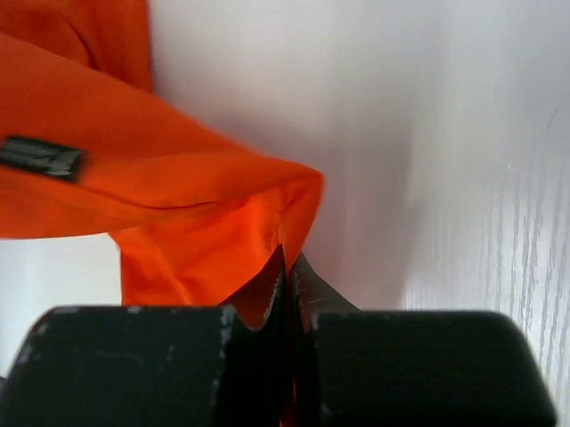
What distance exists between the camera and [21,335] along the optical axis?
1.380ft

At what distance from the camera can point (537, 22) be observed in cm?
18.0

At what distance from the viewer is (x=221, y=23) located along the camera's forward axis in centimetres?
26.7

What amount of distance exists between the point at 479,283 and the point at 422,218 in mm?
48

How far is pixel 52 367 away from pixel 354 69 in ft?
0.752

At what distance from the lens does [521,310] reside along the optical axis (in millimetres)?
189

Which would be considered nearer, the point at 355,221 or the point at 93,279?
the point at 355,221

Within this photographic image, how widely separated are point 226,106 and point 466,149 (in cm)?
17.1

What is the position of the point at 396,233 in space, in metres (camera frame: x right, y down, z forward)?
(0.067, 0.011, 0.217)

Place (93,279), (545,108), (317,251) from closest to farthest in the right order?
(545,108) → (317,251) → (93,279)

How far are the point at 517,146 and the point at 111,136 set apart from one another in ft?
0.747

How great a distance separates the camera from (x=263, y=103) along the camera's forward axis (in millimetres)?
254

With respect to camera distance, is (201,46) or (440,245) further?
(201,46)

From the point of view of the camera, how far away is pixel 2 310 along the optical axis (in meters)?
0.439

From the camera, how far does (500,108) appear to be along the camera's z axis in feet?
0.620

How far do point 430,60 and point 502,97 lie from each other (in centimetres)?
4.6

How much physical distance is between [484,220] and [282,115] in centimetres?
14.7

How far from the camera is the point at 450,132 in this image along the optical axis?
20.1cm

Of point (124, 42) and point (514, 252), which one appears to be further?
point (124, 42)

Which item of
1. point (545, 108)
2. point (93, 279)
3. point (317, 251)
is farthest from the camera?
point (93, 279)

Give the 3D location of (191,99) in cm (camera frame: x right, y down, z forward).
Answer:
(-8.0, -9.6, 28.3)

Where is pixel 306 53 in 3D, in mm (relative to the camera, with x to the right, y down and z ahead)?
(12, -111, 237)

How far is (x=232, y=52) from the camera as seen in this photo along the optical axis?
26.4cm
